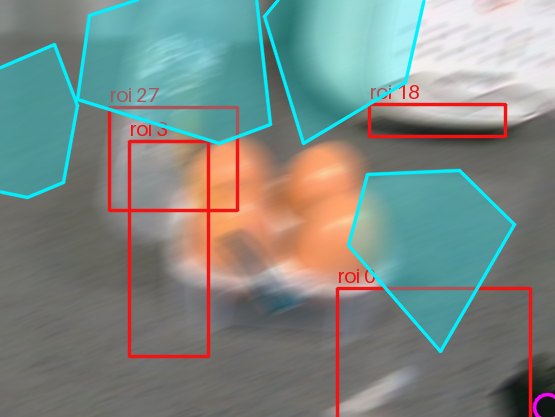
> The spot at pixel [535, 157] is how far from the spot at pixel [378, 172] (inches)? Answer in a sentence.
The spot at pixel [378, 172] and the spot at pixel [535, 157] sit about 5.4 inches from each other.
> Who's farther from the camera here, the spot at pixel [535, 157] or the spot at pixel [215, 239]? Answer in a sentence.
Of the pair the spot at pixel [535, 157] and the spot at pixel [215, 239], the one farther out is the spot at pixel [535, 157].
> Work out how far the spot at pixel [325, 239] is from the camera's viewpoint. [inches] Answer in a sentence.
From the lens, the spot at pixel [325, 239] is about 10.5 inches away.
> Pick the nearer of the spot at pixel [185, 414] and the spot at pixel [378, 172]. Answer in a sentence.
Comparing the spot at pixel [185, 414] and the spot at pixel [378, 172], the smaller distance from the camera belongs to the spot at pixel [185, 414].
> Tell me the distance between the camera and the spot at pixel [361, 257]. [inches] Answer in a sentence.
Seen from the camera, the spot at pixel [361, 257] lies at a depth of 10.5 inches.
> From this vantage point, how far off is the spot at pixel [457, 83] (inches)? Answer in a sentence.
The distance between the camera and the spot at pixel [457, 83] comes out to 18.5 inches.
